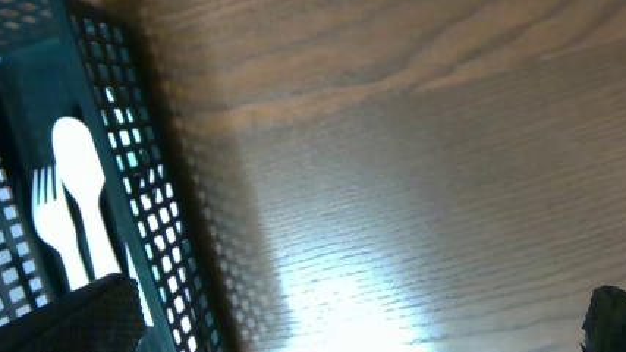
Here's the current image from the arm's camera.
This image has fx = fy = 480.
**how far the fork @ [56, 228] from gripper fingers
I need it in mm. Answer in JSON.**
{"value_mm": 296}

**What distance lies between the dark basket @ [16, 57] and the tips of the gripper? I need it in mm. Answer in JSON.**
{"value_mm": 322}

